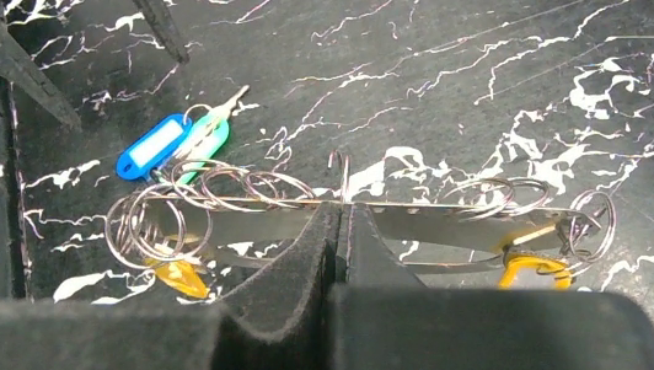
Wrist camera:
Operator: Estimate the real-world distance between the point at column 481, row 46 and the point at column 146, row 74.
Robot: around 0.204 metres
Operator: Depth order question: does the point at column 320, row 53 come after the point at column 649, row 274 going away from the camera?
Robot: yes
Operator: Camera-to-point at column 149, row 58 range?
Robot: around 0.335 metres
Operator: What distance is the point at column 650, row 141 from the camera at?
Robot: around 0.276 metres
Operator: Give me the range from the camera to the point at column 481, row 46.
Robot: around 0.310 metres
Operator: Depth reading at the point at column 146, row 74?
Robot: around 0.330 metres
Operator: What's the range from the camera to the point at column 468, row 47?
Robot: around 0.311 metres
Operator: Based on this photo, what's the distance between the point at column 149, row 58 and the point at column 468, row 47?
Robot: around 0.197 metres
